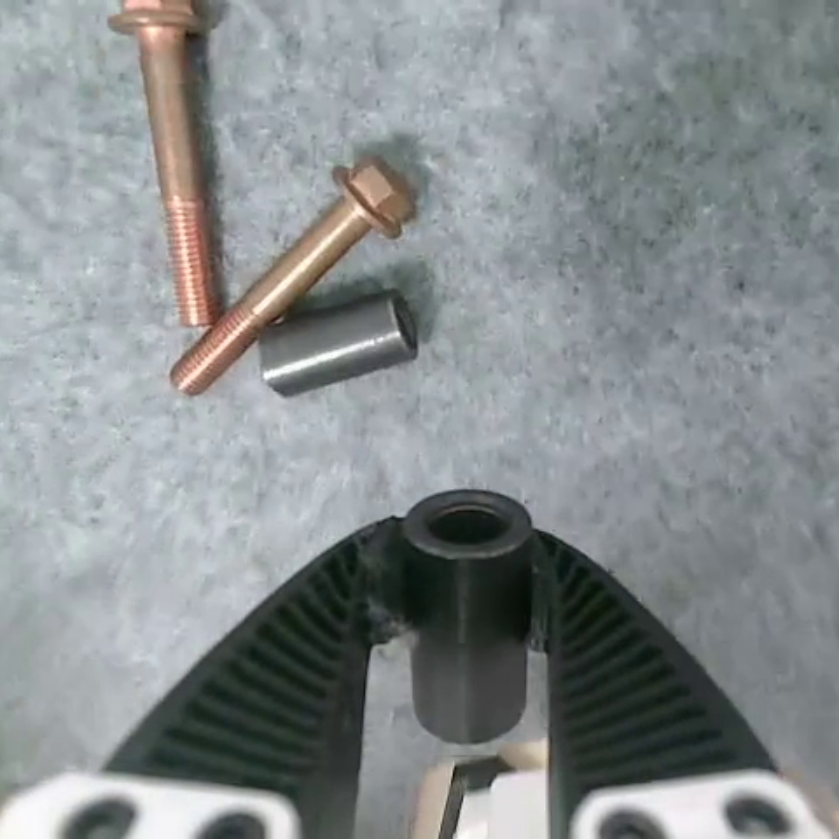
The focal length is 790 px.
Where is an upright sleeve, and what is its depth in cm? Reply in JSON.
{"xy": [465, 619], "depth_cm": 11.5}
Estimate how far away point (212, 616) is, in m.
0.215
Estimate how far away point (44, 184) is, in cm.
19.1
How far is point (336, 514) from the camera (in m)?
0.205
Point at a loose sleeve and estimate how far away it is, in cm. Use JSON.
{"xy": [341, 343], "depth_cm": 18.0}
